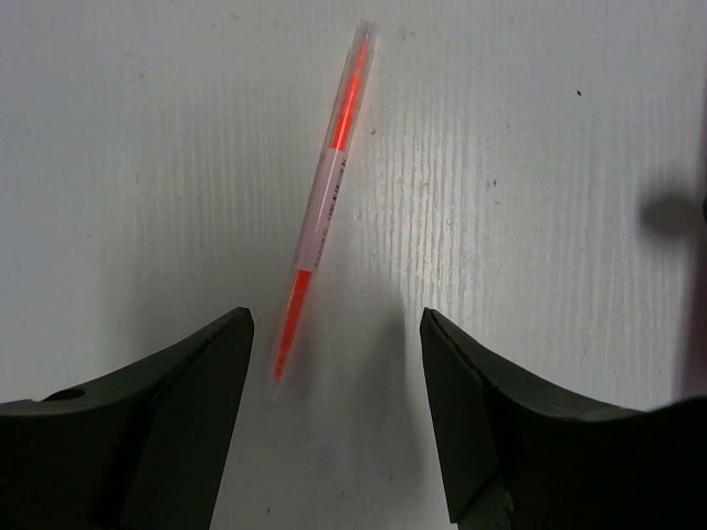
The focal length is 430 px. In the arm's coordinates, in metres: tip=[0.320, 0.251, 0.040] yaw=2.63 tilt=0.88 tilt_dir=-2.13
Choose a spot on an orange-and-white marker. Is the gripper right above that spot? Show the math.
Orange-and-white marker: at (333, 160)
Spot straight below the gripper: (334, 311)
Gap right in the picture ≈ -0.002 m
Gap up in the picture ≈ 0.061 m
Picture right, in the arm's axes = (cos(yaw), sin(yaw)) = (cos(2.63), sin(2.63)) = (-0.872, 0.490)
Picture up, in the arm's axes = (-sin(yaw), cos(yaw)) = (-0.490, -0.872)
Move = gap right × picture right + gap up × picture up = -0.002 × (-0.872, 0.490) + 0.061 × (-0.490, -0.872) = (-0.028, -0.054) m
Goal = tip + move = (0.320, 0.251) + (-0.028, -0.054) = (0.292, 0.197) m
Distance to move = √((-0.028)² + (-0.054)²) = 0.061 m
Lined up (within 0.02 m)? 0.061 ≥ 0.02, so no
